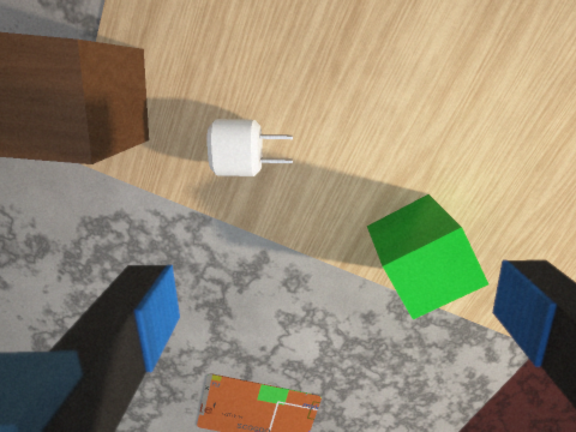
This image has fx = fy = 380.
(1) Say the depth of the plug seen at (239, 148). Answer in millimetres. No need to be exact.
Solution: approximately 192 mm
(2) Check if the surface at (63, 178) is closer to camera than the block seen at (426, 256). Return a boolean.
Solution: false
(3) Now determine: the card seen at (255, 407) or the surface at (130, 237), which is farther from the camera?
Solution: the card seen at (255, 407)
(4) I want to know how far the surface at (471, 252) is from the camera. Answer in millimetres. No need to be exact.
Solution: approximately 177 mm
